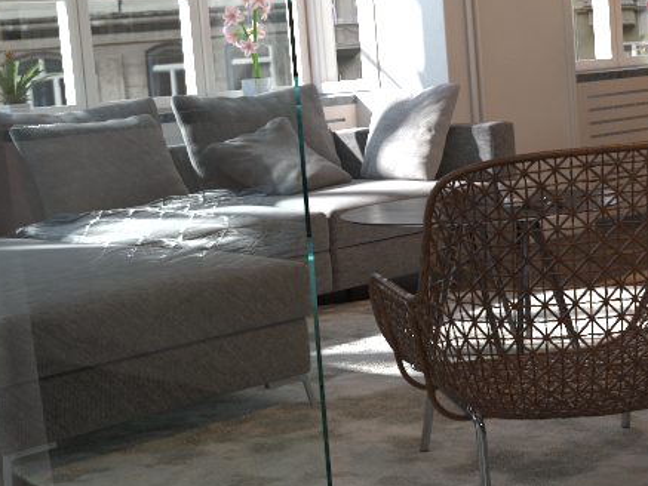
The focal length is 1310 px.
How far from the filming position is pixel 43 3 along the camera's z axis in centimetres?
218

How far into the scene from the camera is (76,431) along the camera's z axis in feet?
7.54

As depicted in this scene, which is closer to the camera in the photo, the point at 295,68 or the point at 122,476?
the point at 295,68

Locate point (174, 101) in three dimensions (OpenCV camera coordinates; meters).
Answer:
(-0.22, -0.21, 1.95)

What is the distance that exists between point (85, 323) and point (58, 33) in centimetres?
49

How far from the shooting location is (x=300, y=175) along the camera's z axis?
1.76 metres

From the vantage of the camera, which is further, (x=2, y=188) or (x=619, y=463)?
(x=619, y=463)

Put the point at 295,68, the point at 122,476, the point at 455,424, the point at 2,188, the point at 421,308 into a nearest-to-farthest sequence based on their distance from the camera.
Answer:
the point at 295,68, the point at 122,476, the point at 2,188, the point at 421,308, the point at 455,424

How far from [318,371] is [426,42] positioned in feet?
15.1

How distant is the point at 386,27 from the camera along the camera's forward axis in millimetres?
6415

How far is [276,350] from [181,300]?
23cm

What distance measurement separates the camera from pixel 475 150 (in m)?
5.59

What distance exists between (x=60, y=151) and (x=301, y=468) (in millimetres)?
728

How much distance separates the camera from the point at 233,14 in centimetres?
182

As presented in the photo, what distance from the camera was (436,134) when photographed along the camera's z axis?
5.59m

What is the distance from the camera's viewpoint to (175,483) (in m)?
2.09

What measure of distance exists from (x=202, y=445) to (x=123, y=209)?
40 centimetres

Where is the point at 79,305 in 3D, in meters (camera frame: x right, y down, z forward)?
(-0.42, 0.11, 2.23)

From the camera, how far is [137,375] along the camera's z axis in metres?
2.13

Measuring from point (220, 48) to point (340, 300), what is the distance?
353 cm

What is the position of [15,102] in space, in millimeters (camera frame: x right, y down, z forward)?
(-549, -249, 2299)

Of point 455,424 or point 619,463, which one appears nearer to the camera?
point 619,463

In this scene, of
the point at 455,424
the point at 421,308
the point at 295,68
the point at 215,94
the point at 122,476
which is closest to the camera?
the point at 295,68
